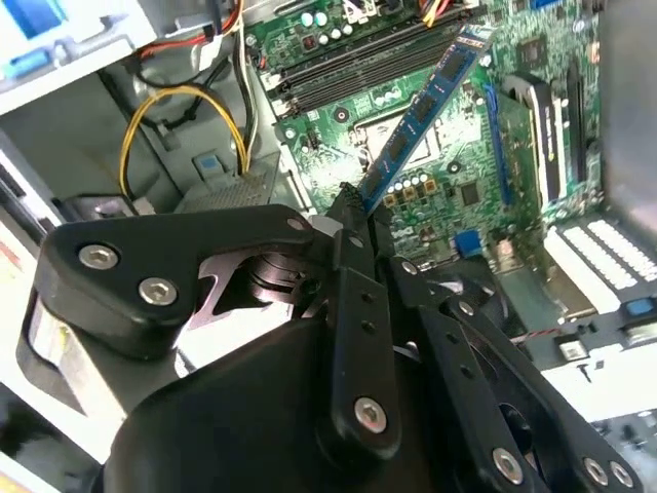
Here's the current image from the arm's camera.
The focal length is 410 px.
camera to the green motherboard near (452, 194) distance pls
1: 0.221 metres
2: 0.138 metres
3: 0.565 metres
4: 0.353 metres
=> 4: 0.353 metres
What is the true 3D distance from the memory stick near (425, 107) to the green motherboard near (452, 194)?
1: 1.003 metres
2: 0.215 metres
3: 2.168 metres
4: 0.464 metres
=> 2: 0.215 metres
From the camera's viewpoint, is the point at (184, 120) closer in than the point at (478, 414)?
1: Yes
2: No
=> 2: No
